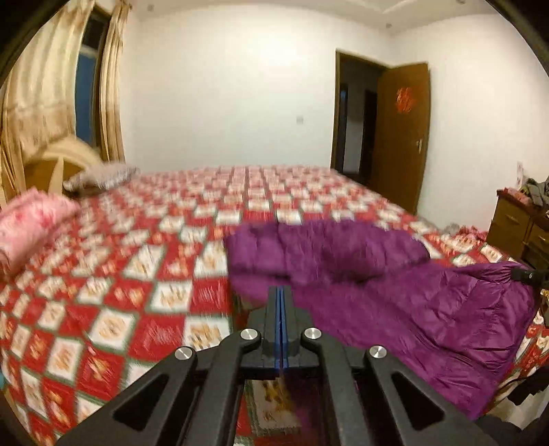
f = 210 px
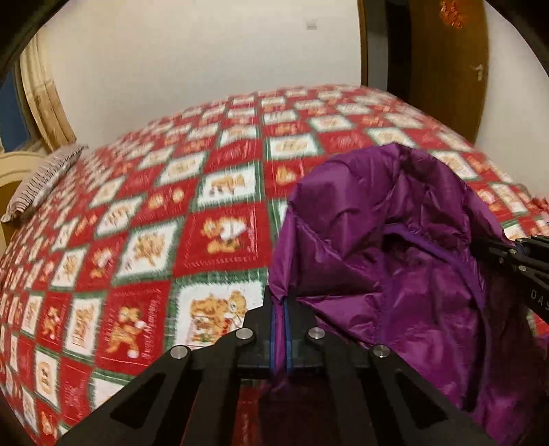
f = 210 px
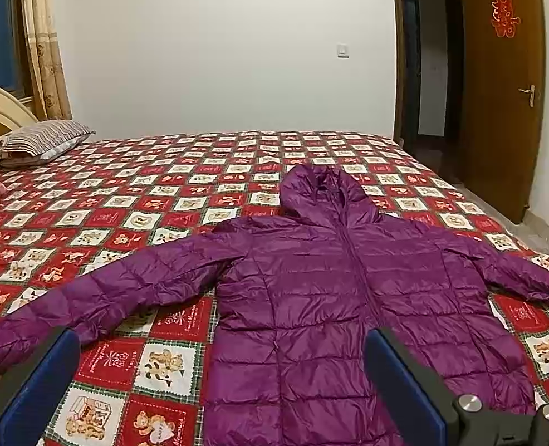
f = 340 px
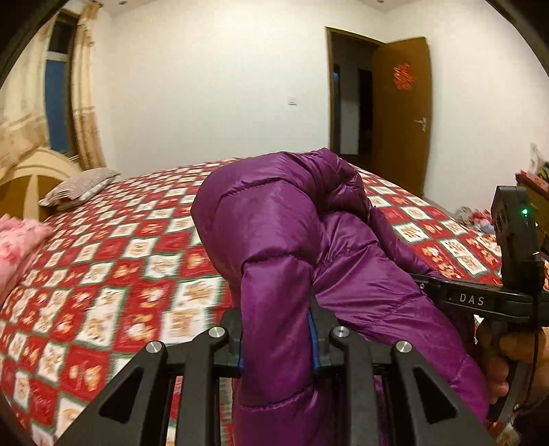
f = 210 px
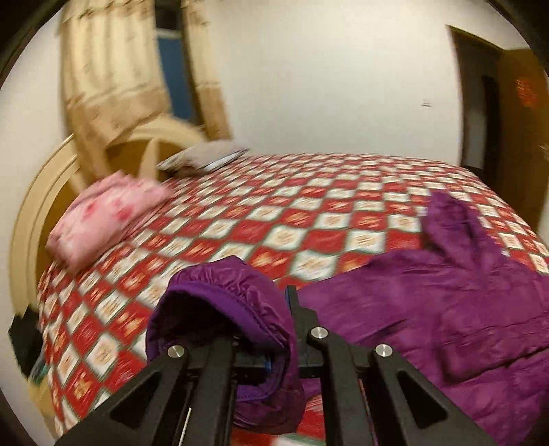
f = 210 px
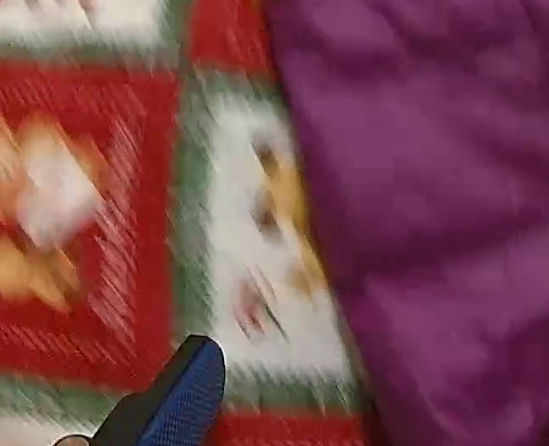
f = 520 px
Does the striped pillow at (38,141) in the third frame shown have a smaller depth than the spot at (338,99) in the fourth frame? Yes.
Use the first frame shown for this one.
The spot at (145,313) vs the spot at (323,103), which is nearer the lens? The spot at (145,313).
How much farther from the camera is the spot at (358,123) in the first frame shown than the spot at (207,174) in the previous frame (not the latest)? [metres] 2.57 m.
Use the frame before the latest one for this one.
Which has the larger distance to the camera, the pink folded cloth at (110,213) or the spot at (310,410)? The pink folded cloth at (110,213).
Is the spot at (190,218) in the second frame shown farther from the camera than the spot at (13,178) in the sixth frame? Yes.
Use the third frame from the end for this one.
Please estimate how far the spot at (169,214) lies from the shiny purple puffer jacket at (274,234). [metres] 0.60 m.
